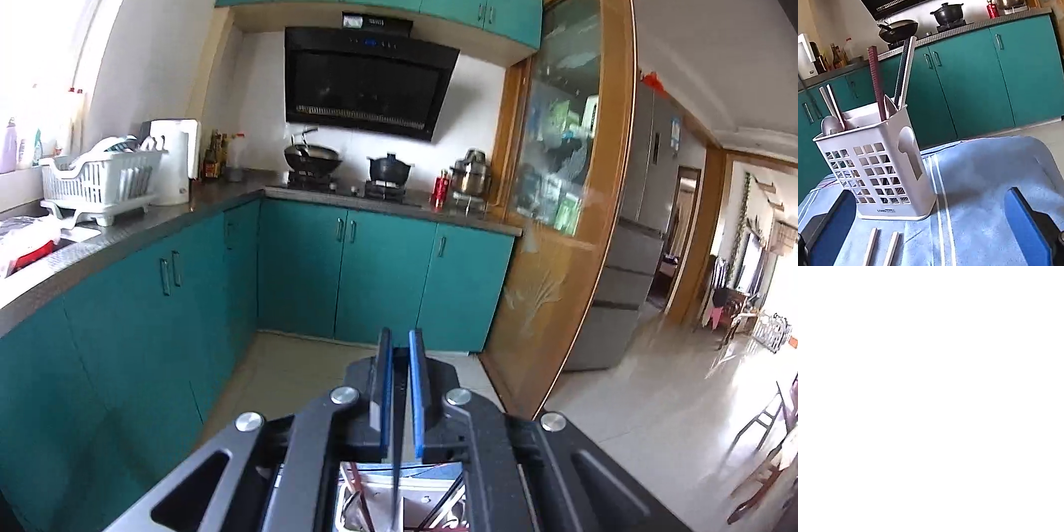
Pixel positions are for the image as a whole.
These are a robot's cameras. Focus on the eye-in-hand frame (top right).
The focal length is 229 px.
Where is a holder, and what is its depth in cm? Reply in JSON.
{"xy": [876, 165], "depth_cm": 29.3}
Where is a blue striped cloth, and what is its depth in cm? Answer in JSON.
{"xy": [991, 188], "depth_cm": 32.4}
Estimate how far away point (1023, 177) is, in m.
0.319
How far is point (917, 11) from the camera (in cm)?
178.2
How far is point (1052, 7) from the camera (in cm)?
114.6
